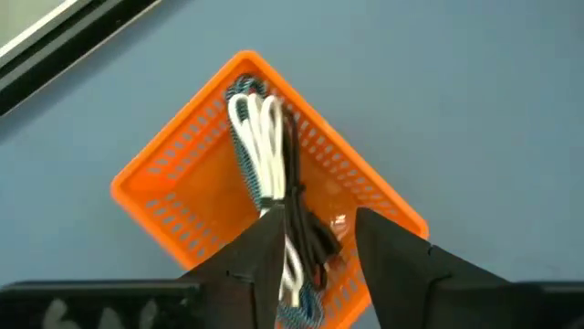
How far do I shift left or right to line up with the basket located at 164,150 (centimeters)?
The arm's lateral step to align the jaws with the basket located at 164,150 is 8.8 cm to the left.
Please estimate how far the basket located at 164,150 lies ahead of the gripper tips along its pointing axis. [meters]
Looking down the gripper's axis, the fingertips are behind the basket located at 164,150 by 0.073 m.
